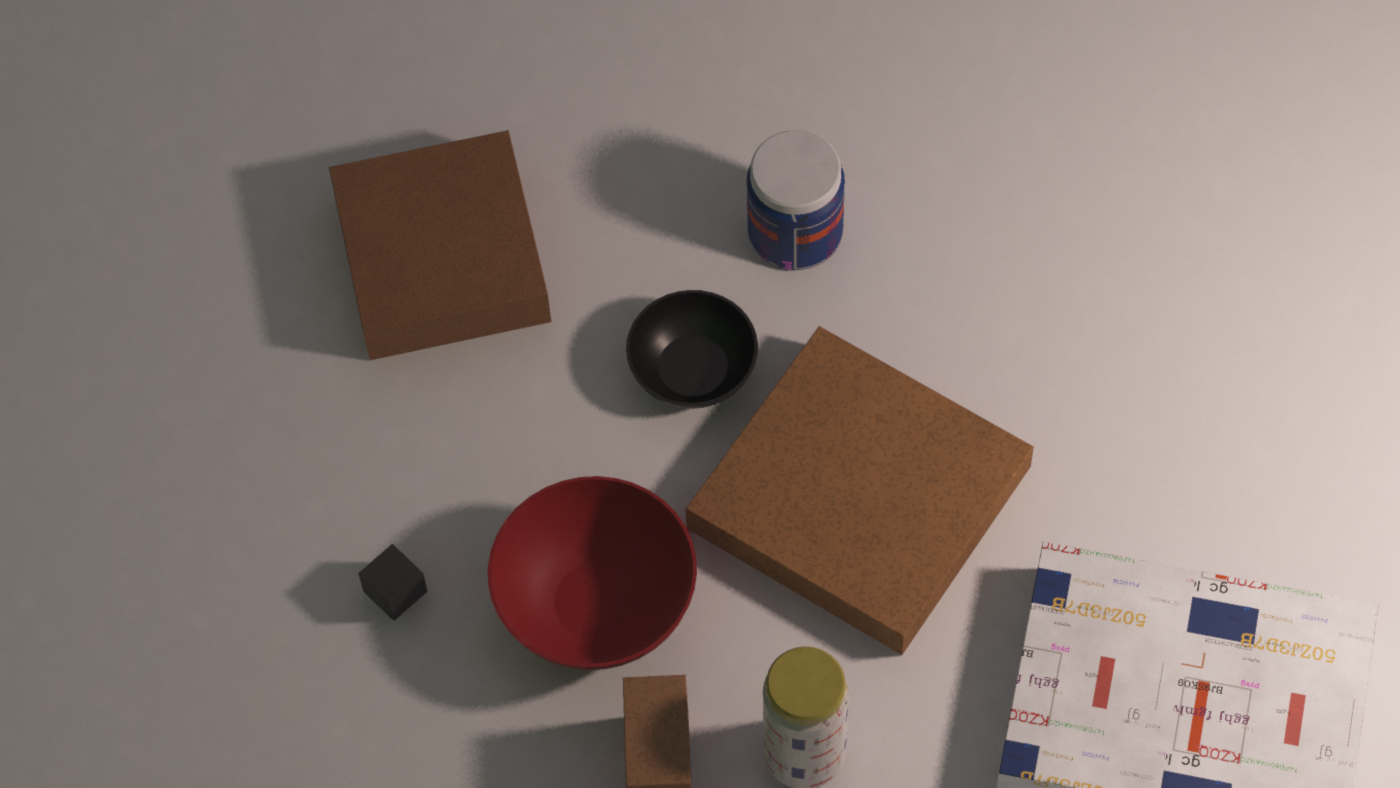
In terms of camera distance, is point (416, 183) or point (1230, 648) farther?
point (416, 183)

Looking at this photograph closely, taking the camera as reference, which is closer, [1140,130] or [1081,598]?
[1081,598]

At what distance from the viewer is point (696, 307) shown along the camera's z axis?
285.3 cm

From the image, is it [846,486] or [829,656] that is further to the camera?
[846,486]

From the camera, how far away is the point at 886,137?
2.95m

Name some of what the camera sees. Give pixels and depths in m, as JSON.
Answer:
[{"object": "box", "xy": [859, 489], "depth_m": 2.749}, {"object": "jar", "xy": [795, 200], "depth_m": 2.799}]

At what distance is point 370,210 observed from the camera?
2.87 metres

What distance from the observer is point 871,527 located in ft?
8.97

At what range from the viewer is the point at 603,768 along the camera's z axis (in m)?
2.68

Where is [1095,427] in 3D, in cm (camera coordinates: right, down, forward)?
(33.5, 2.8, 281.5)

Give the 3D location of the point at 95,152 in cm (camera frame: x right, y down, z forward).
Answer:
(-53.9, -21.5, 296.4)

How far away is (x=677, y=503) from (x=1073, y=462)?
1.100 ft

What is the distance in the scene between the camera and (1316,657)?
2655mm

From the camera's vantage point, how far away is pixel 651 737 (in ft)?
8.55

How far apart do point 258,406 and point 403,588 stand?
0.24 meters

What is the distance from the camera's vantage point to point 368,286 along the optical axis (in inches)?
111.62

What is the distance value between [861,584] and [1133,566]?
0.22m

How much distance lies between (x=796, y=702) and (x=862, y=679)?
0.586 feet
